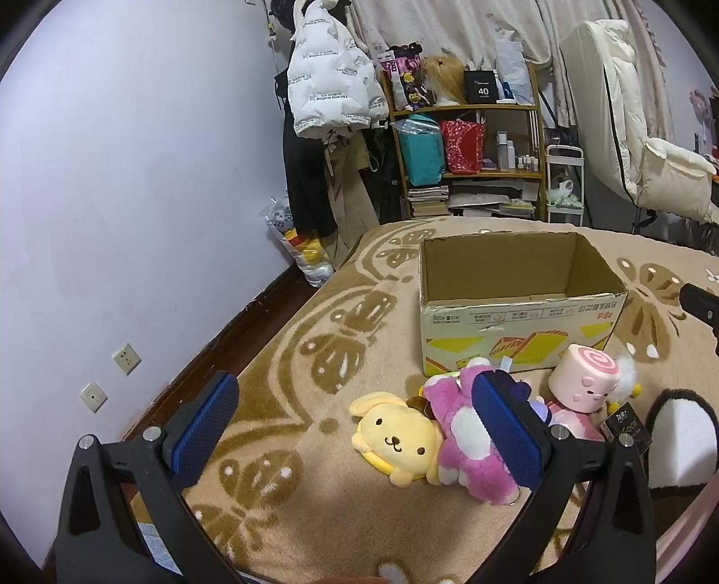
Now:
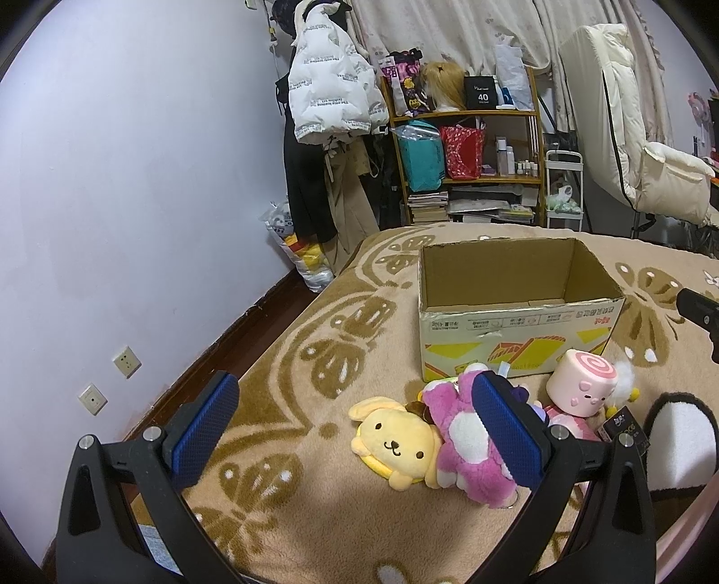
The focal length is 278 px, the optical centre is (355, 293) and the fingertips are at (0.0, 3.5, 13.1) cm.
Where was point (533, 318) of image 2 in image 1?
[536, 312]
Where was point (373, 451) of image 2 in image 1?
[374, 447]
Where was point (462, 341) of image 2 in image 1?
[463, 335]
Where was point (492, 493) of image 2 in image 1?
[494, 489]
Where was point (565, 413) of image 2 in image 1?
[567, 409]
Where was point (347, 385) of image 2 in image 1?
[347, 380]
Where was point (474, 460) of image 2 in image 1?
[476, 456]
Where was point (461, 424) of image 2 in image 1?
[464, 420]
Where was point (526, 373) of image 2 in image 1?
[529, 368]
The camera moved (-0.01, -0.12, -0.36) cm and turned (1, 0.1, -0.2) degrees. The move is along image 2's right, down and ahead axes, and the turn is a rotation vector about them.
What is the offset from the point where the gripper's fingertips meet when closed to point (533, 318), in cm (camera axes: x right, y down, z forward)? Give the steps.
Same point in image 1: (536, 312)
Lens distortion: too large to triangulate
Depth by eye: about 22.5 cm
Right of the camera: about 17.0 cm
Down from the camera: about 2.4 cm
Offset = (right, down, depth) - fingertips = (17.0, 2.4, 22.5) - (0.0, 3.5, 13.1) = (17.0, -1.1, 9.4) cm
Would closing now pinch that exact spot? no
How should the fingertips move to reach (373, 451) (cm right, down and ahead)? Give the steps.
Same point in image 1: (374, 447)
Lens distortion: too large to triangulate
Depth by eye: about 21.7 cm
Right of the camera: about 1.6 cm
Down from the camera: about 13.9 cm
Offset = (right, down, depth) - fingertips = (1.6, 13.9, 21.7) - (0.0, 3.5, 13.1) = (1.6, 10.4, 8.6) cm
Would closing now pinch that exact spot? no
